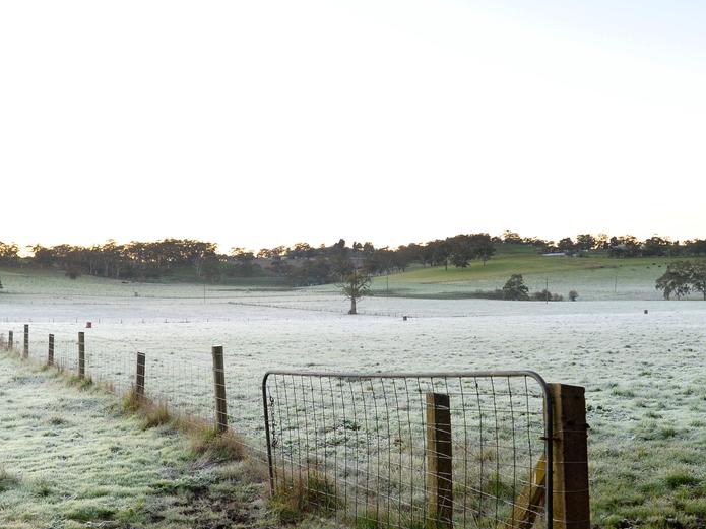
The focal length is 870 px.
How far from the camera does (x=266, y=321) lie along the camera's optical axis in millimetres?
74367

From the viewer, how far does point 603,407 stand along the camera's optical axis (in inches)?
583

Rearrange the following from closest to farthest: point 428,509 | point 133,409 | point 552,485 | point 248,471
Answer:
point 552,485 < point 428,509 < point 248,471 < point 133,409

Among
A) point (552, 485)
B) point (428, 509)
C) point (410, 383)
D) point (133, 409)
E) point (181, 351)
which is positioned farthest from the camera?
point (181, 351)

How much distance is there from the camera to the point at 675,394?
16.4 meters

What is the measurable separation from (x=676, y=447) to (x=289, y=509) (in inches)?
206

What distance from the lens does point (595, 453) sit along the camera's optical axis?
1096 centimetres

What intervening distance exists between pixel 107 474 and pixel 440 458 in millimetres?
4711

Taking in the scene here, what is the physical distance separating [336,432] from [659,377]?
959cm

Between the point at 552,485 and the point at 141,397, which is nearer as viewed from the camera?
the point at 552,485

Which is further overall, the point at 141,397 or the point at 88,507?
the point at 141,397

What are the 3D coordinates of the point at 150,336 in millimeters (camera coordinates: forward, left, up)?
(47377, 10975, -3904)

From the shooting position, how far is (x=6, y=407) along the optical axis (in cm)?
1671

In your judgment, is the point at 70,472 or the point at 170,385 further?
the point at 170,385

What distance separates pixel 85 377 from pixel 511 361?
11.8 metres

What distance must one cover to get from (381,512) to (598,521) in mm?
2038

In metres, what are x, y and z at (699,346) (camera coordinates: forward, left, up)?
(29.30, -11.51, -2.73)

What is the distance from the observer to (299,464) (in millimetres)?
9429

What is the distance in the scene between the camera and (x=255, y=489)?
384 inches

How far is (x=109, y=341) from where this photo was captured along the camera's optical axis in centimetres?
4182

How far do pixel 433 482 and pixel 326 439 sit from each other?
5.07m

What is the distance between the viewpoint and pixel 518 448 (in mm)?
11581

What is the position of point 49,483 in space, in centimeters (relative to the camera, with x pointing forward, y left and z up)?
(1013, 351, -253)
